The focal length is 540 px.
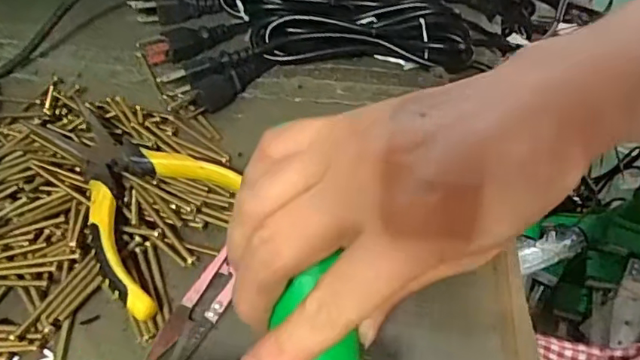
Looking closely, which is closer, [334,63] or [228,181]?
[228,181]

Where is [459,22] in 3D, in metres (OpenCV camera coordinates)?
(0.107, -0.120, 0.415)

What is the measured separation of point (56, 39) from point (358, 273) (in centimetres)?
37.7

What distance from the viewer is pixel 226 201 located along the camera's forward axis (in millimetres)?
322

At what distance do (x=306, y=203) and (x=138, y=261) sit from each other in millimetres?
154

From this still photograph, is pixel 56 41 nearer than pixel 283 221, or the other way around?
pixel 283 221

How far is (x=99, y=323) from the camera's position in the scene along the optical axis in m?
0.273

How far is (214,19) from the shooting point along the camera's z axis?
18.44 inches

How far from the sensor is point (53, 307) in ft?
0.888

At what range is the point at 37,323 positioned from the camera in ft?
0.876

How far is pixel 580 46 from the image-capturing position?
0.203 meters

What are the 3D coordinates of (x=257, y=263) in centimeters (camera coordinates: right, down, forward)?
(-2.1, 2.7, 17.8)

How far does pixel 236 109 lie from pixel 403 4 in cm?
16.0

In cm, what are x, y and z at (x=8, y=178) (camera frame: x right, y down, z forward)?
(-18.1, -0.1, 31.4)

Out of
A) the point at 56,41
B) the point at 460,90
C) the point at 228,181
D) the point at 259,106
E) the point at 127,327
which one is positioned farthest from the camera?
the point at 56,41

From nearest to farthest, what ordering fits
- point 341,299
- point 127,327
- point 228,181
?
point 341,299 < point 127,327 < point 228,181

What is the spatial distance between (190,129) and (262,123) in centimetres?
4.8

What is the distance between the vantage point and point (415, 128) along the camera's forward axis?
0.179m

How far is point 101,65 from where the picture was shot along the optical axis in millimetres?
417

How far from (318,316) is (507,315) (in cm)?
14.1

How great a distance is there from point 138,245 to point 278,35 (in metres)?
0.198

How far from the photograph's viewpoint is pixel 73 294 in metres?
0.274

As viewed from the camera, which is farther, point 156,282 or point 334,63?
point 334,63
